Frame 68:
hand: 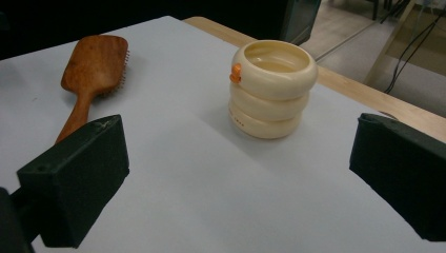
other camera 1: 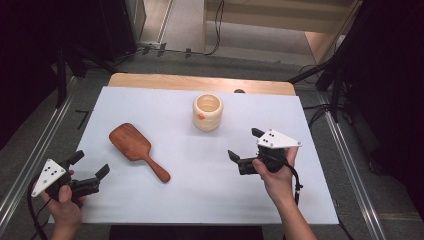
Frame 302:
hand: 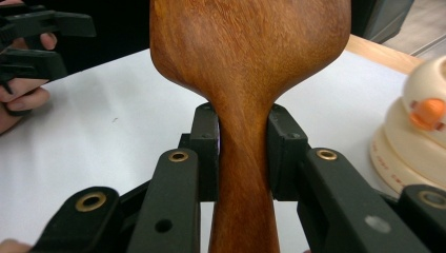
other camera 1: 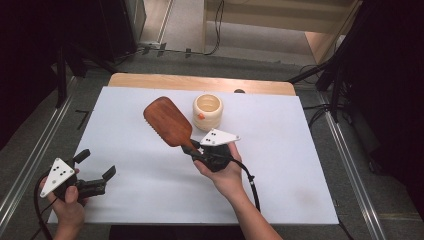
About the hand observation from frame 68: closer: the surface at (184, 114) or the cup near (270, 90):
The cup near (270, 90)
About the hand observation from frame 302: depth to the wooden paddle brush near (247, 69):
0.082 m
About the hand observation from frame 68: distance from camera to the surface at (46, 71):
0.393 m
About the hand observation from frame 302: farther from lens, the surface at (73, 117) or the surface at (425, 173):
The surface at (73, 117)
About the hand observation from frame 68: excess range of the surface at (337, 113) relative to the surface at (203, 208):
0.120 m
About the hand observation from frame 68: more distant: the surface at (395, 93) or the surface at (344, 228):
The surface at (395, 93)
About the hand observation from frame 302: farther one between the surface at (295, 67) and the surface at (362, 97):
The surface at (362, 97)
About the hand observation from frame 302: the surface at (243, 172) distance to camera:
0.083 m
